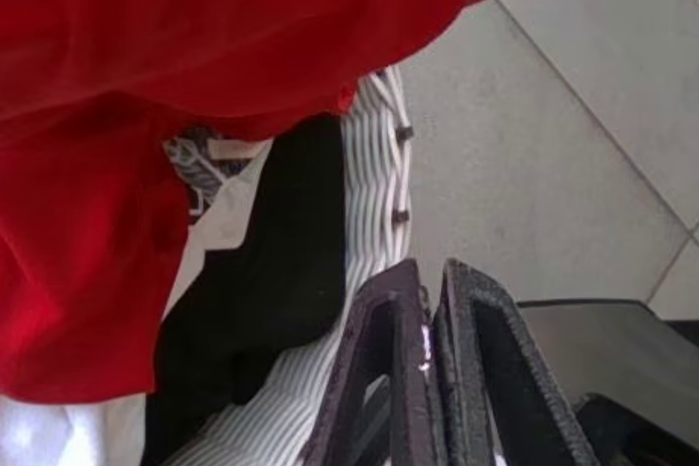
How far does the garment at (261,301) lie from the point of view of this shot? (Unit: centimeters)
48.4 centimeters.
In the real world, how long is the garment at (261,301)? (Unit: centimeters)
18.2 centimeters.
